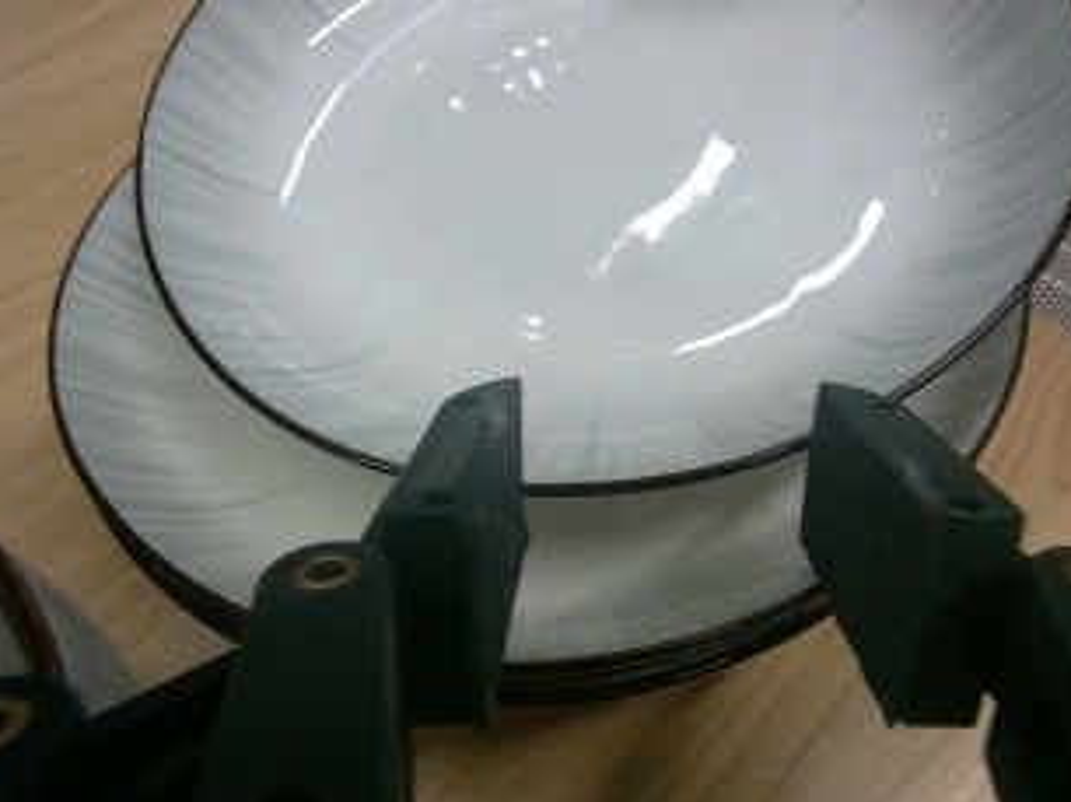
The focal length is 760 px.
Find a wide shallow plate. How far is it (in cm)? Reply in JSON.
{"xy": [677, 208], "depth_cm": 18.1}
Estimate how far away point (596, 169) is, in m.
0.189
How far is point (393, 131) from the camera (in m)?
0.194
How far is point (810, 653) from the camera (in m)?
0.136
